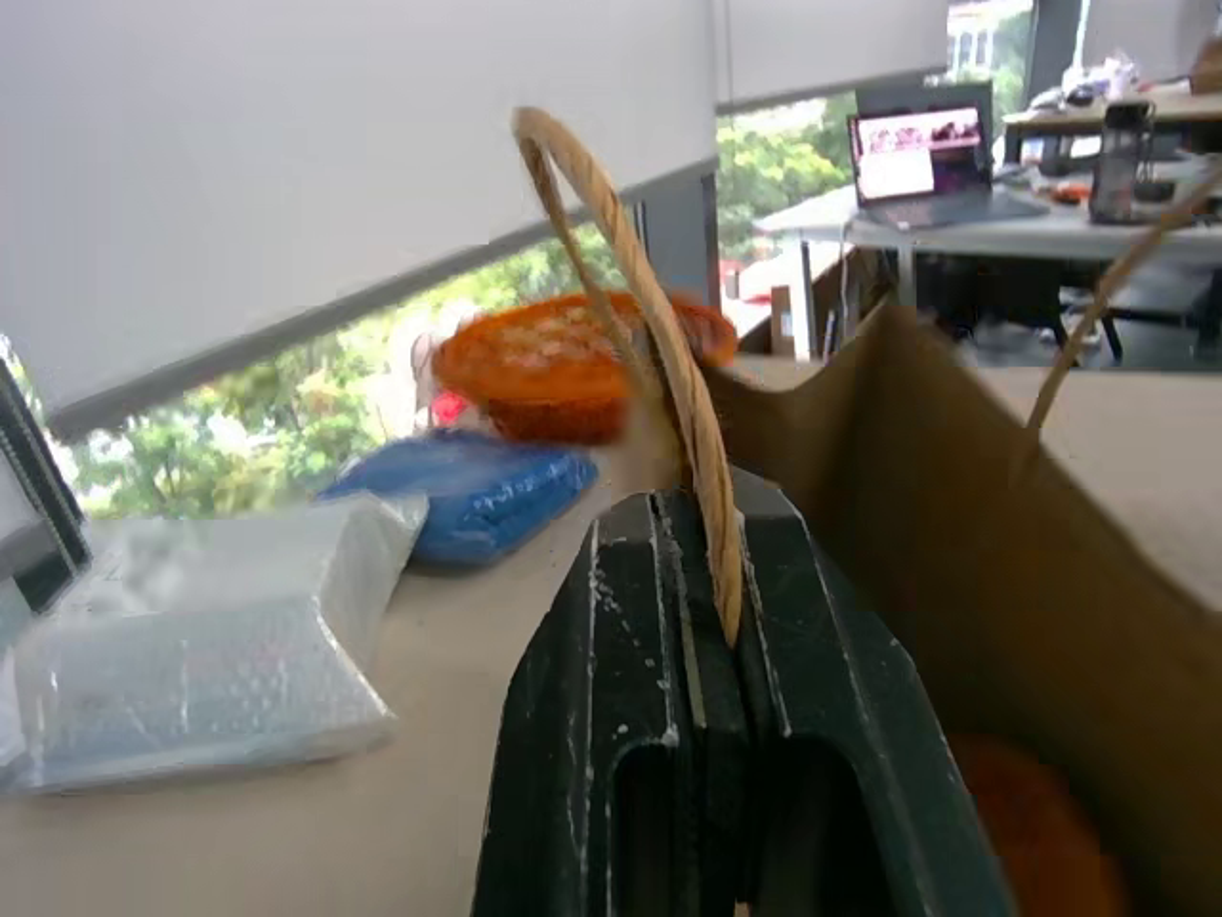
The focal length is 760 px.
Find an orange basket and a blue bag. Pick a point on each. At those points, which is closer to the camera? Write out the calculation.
Orange basket: at (537, 363), depth ≈ 73.1 cm
Blue bag: at (493, 491), depth ≈ 48.7 cm
Comparison: 48.7 < 73.1
Closer to the camera: blue bag
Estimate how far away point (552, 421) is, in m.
0.584
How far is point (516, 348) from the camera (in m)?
0.729
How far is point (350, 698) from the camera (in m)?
0.363
